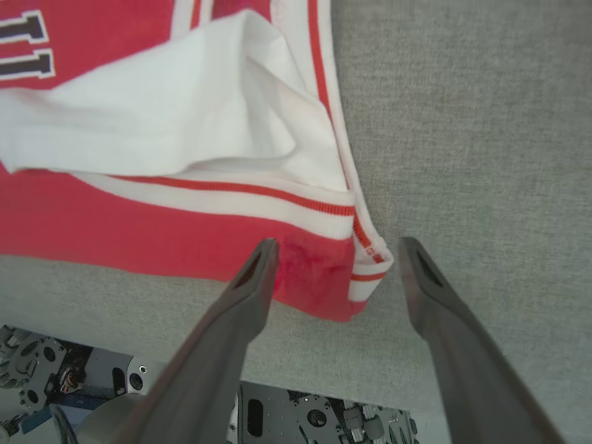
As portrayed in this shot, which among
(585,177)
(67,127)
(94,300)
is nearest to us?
(585,177)

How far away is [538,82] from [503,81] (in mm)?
12

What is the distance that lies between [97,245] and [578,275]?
0.717 ft

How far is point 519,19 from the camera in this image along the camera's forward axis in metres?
0.093

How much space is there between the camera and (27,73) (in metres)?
0.143

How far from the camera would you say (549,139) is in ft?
0.320

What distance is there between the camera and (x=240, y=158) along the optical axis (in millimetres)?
123

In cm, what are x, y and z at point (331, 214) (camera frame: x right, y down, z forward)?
(1.4, -0.3, 11.7)

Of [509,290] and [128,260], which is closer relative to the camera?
[509,290]

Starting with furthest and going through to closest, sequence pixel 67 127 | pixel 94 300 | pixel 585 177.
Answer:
pixel 94 300 → pixel 67 127 → pixel 585 177

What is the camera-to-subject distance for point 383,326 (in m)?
0.131

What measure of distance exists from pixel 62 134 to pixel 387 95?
13.9 cm

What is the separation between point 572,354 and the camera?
114 millimetres

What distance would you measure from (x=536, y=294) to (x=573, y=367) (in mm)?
40

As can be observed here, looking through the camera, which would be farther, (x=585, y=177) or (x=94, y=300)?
(x=94, y=300)

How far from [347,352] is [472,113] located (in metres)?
0.114

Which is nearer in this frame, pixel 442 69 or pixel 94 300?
pixel 442 69

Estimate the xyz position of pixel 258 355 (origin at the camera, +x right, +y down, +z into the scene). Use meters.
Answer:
(-0.019, 0.067, 0.156)

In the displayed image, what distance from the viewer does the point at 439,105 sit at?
0.105 meters

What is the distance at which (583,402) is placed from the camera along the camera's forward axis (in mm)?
119

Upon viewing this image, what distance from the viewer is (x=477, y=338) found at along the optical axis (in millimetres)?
65

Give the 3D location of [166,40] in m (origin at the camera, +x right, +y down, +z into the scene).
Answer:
(-0.050, -0.071, 0.121)

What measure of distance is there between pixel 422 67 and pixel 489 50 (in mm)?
23
